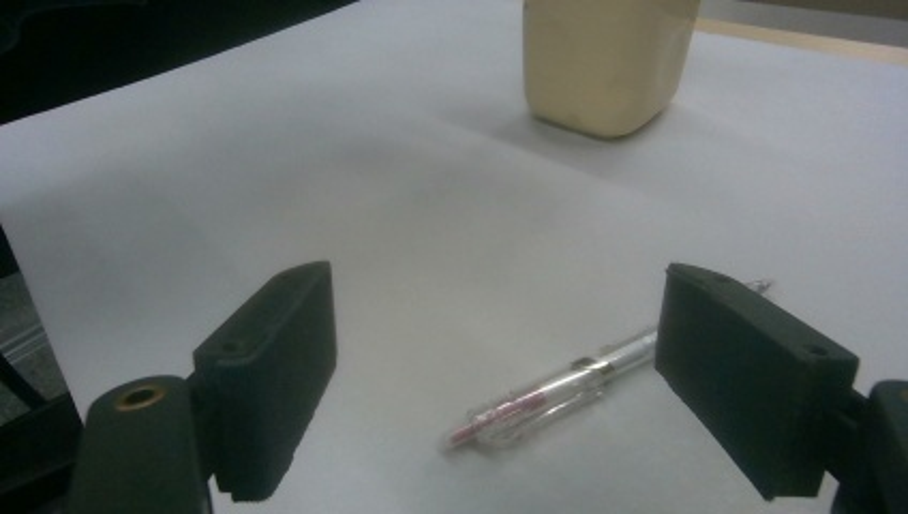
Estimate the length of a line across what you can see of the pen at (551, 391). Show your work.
Actual span: about 1.4 cm
Edge pixels: (545, 377), (562, 414)
Span in pixels = sqrt((562 - 545)^2 + (414 - 377)^2) = 41 px
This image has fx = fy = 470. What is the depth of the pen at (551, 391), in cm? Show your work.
Depth = focal length * actual span / span in pixels = 470 * 1.4 / 41 = 16.0 cm
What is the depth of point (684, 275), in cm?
9.0
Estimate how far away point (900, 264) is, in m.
0.201
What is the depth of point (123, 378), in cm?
19.6
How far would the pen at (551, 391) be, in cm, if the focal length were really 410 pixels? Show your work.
Depth = focal length * actual span / span in pixels = 410 * 1.4 / 41 = 14.0 cm
